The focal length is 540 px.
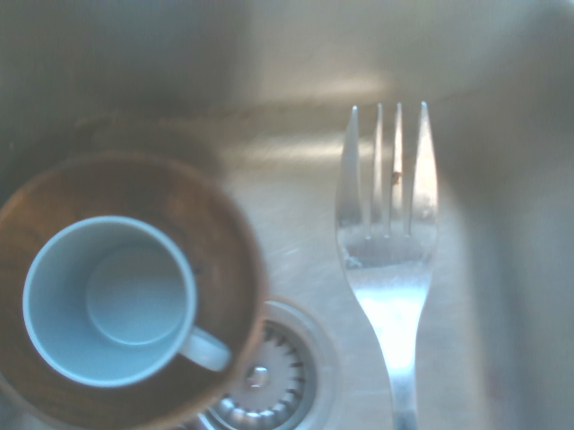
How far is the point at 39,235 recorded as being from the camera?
0.349m

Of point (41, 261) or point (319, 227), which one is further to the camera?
point (319, 227)

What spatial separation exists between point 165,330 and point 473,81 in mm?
254

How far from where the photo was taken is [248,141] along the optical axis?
1.335ft

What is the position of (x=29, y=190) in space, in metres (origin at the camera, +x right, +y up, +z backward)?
(-0.158, 0.012, -0.334)

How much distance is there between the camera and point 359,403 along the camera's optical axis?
385 mm

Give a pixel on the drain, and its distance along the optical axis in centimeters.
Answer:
(266, 376), 38.4 centimeters

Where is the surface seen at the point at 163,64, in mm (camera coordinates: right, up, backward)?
(-77, 90, -340)

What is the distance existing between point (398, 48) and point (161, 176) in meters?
0.171

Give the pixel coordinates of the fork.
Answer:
[389,254]

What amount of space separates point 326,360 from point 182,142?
0.191 meters

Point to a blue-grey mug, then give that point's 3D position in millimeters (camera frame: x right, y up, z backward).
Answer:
(112, 299), at (-116, -59, -361)

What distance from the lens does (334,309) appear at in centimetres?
39.4

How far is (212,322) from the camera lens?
36.9 centimetres

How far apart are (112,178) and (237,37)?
0.410 ft

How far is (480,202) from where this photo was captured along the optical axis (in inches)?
15.48

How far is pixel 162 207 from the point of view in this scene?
14.70 inches

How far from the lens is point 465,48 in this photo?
32.0 cm

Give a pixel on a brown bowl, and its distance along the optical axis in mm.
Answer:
(229, 245), 365 mm
